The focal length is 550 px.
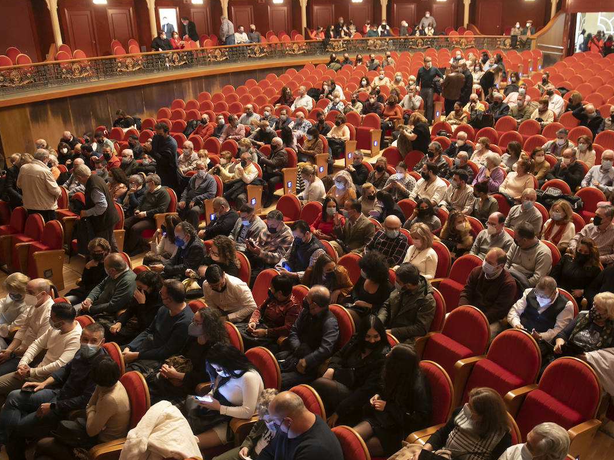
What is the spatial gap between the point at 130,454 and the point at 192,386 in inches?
33.8

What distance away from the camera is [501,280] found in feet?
14.7

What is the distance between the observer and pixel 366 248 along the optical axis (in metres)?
5.54

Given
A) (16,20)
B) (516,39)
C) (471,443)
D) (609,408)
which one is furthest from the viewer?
(516,39)

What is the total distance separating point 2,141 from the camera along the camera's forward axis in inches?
452

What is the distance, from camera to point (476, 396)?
2.96 meters

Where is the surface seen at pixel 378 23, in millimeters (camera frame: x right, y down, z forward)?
(3225, -9249, 24267)

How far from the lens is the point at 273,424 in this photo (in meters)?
3.24

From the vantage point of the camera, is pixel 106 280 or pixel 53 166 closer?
pixel 106 280

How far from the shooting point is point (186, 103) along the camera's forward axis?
14.4 meters

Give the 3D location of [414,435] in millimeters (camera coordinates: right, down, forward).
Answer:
(656, 1257, 3318)

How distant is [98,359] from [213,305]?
1.52m

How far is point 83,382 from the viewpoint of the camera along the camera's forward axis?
3.96 meters

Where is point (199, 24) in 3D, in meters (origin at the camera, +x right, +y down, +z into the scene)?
(-3.96, -7.59, 20.26)

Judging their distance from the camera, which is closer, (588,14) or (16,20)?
(16,20)

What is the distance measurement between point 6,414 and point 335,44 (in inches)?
704

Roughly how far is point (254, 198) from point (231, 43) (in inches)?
436

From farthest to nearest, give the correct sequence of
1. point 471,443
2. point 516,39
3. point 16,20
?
1. point 516,39
2. point 16,20
3. point 471,443

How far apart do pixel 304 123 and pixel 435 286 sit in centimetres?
596

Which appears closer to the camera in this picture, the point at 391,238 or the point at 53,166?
the point at 391,238

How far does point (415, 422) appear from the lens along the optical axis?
3.40 m

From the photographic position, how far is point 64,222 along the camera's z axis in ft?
25.0

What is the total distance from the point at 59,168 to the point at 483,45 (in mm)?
16595
